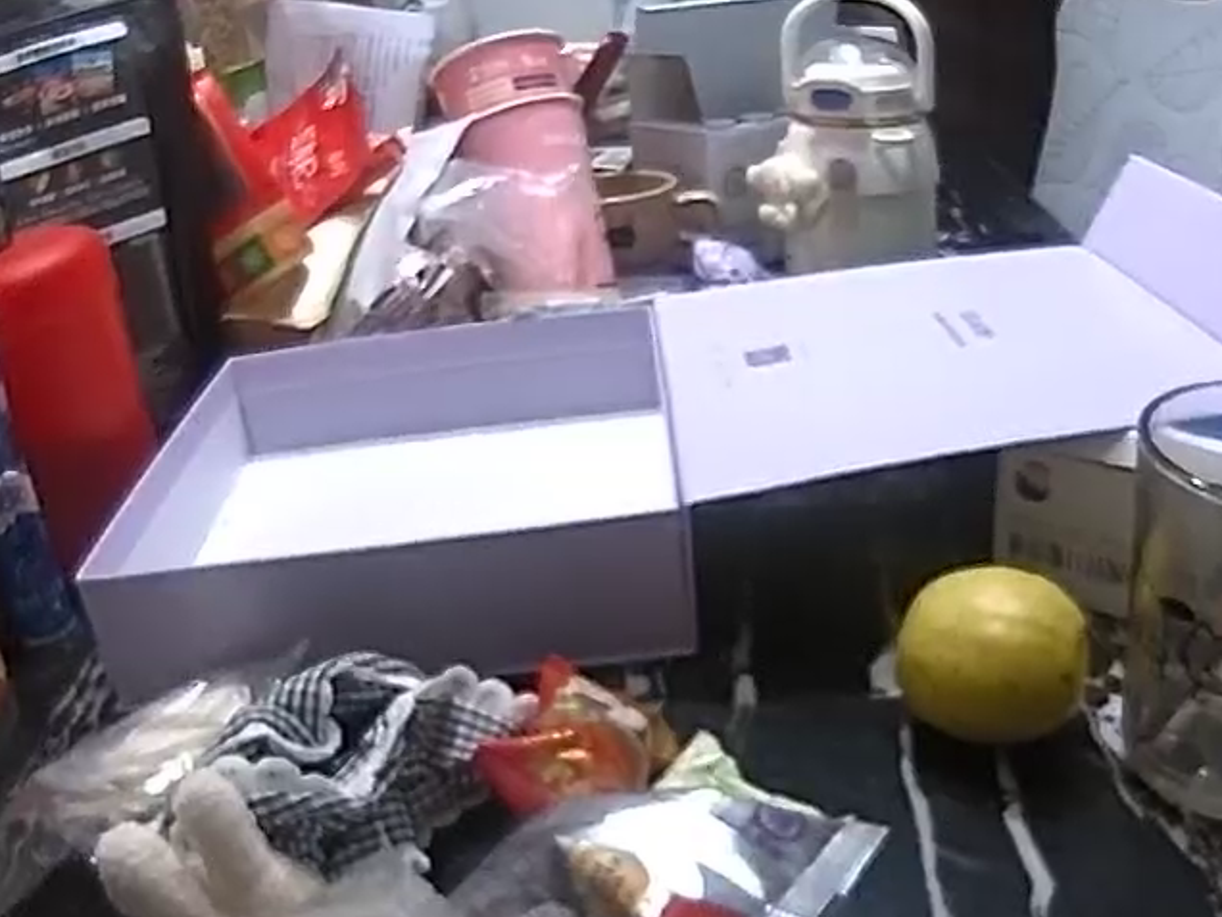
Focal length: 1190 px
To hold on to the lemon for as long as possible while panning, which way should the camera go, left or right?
Right.

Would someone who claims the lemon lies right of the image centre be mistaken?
No.

